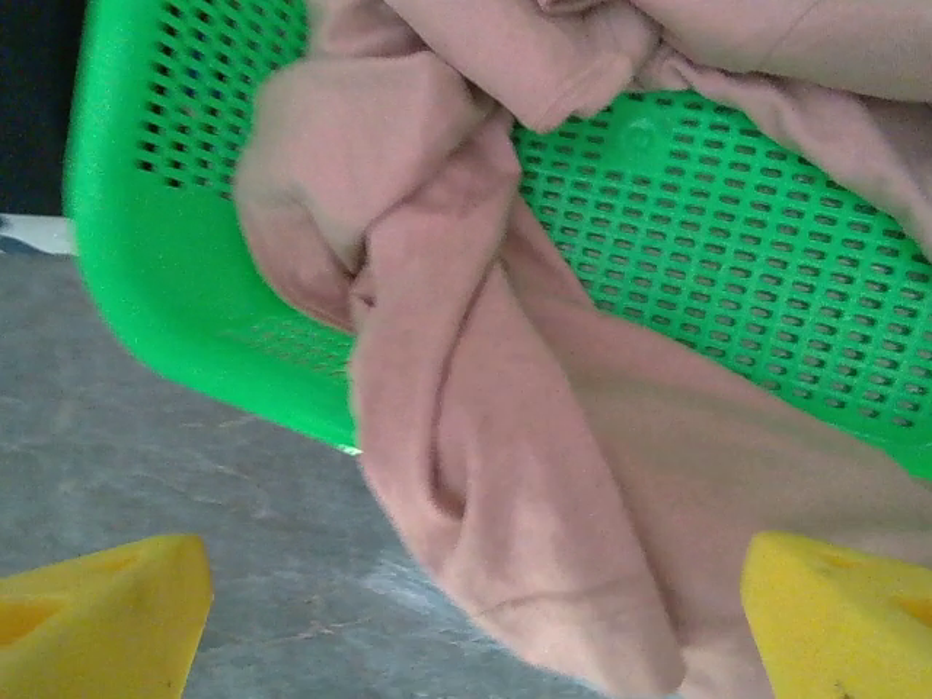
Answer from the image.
Prompt: Quick check: is the hand left or right of the cloth at pixel column 580, row 476 in the frame?
Response: left

Prompt: depth check: moving the cloth at pixel column 580, row 476 to the green basket at pixel column 704, row 233, does it go closer to the camera or farther from it?
Response: farther

Prompt: which side of the image does the green basket at pixel column 704, row 233 need to move toward to line up with the gripper?
Response: left

Prompt: Which way, up or down in the image, would the green basket at pixel column 704, row 233 have to slide to end up at the cloth at pixel column 580, row 476?
Response: down

